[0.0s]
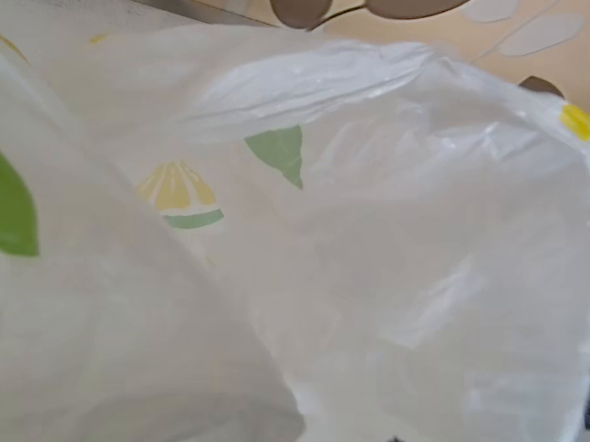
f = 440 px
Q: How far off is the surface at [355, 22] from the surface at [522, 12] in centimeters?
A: 16.1 centimeters.
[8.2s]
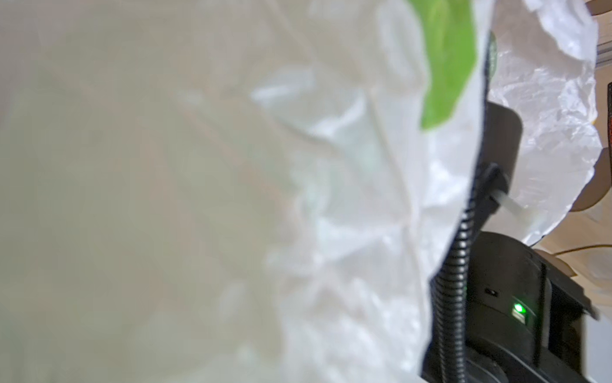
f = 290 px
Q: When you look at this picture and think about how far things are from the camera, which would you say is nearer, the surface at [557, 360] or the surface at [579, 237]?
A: The surface at [557, 360].
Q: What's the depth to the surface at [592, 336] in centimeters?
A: 14.1 centimeters.
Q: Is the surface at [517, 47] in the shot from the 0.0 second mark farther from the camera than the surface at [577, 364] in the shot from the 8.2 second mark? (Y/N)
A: Y.
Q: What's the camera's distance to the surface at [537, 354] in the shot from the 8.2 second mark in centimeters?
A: 12.4 centimeters.
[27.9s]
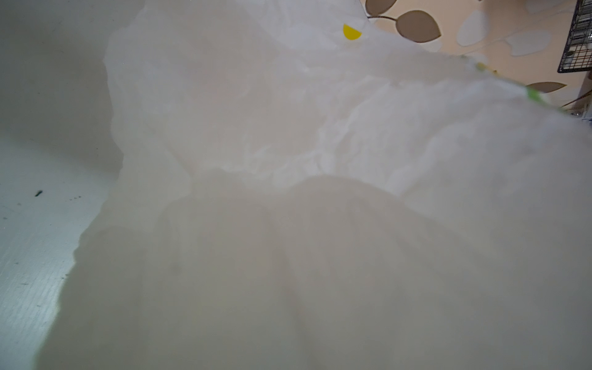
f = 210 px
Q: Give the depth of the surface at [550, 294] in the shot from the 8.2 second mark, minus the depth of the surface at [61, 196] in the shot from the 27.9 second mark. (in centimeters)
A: -2.4 centimeters.
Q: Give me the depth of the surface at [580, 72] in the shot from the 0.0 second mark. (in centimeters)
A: 54.1 centimeters.
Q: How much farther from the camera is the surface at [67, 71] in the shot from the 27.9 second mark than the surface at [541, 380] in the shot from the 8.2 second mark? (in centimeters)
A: 5.1 centimeters.
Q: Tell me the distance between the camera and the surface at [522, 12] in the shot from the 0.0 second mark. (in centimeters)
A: 45.9 centimeters.
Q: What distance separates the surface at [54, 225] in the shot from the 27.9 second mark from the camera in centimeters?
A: 17.0 centimeters.
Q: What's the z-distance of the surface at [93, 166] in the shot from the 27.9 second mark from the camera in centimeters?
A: 18.4 centimeters.
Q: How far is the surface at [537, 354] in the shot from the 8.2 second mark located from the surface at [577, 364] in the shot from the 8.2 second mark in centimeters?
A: 2.7 centimeters.
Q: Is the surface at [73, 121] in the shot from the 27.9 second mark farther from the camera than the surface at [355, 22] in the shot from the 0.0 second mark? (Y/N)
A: N.
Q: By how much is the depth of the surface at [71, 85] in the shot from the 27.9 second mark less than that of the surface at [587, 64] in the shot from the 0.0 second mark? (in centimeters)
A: 35.5 centimeters.
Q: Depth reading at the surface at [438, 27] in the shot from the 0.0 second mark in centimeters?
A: 47.6 centimeters.
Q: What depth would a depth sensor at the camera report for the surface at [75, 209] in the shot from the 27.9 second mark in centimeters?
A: 17.8 centimeters.
